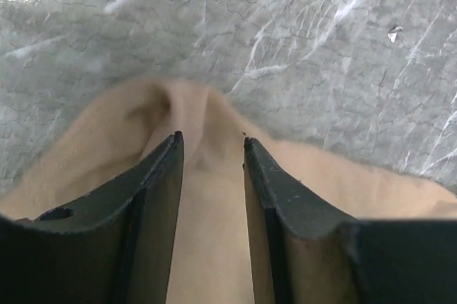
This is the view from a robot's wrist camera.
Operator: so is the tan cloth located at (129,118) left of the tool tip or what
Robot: yep
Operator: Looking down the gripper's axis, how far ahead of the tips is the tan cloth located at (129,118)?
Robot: about 31 millimeters
